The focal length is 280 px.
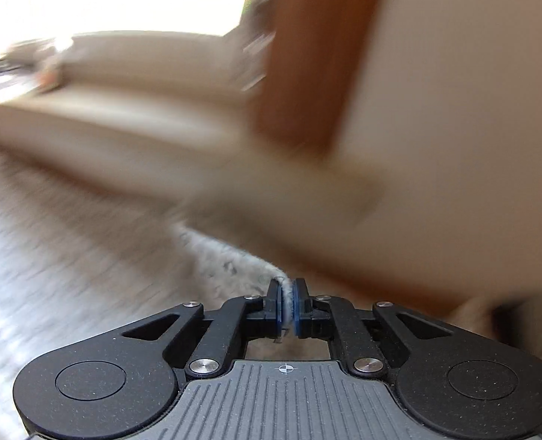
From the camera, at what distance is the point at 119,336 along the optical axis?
68 millimetres

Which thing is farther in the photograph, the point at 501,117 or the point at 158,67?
the point at 158,67

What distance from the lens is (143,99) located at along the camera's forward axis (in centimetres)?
23.0

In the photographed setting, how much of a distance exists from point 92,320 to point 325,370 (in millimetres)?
181

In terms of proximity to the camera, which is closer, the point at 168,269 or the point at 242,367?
the point at 242,367

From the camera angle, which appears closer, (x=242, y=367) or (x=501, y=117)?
(x=242, y=367)

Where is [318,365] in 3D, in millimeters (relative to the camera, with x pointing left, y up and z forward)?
(-11, -36, 61)

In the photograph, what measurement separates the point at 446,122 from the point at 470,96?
2.2cm

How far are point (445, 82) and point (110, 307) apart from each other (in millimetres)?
269

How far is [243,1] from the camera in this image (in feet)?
0.662

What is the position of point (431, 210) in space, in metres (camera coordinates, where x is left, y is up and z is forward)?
(-0.105, 0.006, 0.161)

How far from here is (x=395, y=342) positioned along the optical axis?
0.224 feet

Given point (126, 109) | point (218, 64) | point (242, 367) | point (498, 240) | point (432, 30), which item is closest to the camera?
point (242, 367)

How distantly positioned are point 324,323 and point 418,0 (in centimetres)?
15.9

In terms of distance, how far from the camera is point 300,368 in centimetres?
6.0

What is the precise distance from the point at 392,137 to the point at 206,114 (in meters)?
0.150

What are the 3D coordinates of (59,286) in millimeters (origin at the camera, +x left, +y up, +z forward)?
(176, -54, 177)

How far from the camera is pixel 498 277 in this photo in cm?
17.1

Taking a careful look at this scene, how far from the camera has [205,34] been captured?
8.82 inches

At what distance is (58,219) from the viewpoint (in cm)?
23.3

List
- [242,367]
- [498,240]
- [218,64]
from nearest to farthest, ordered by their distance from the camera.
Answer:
[242,367], [498,240], [218,64]

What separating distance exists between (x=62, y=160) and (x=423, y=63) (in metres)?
0.321

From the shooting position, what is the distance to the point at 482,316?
0.658ft
